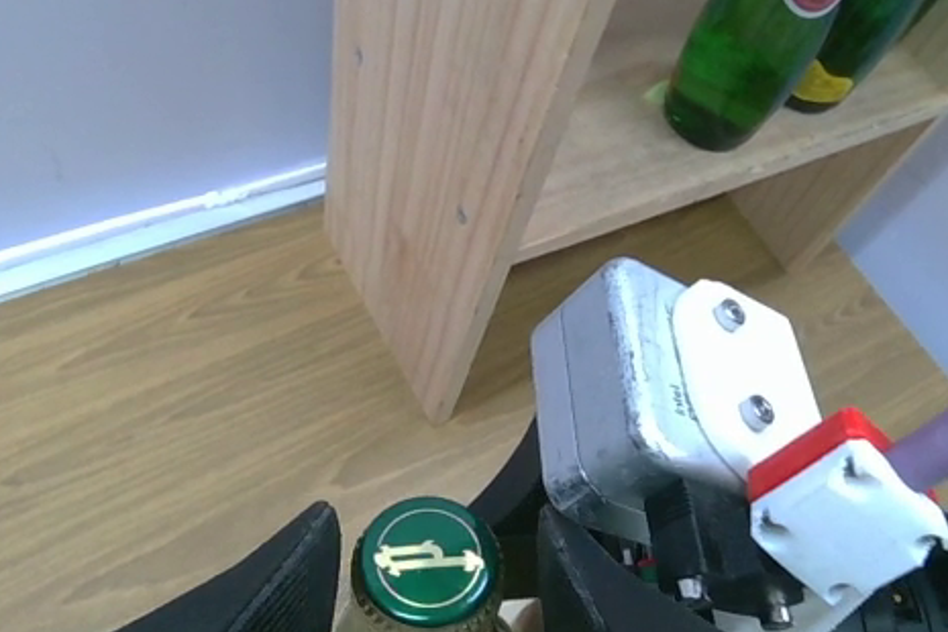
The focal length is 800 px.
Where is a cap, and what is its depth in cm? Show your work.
Pixel: (429, 565)
Opposite edges: (353, 574), (500, 574)
Apparent span = 500 - 353 = 147 px
True span ≈ 2.6 cm
Depth = focal length · true span / apparent span = 800 · 2.6 / 147 = 14.1 cm
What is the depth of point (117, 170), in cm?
59.8
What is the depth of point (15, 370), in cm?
56.7
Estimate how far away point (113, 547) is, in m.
0.528
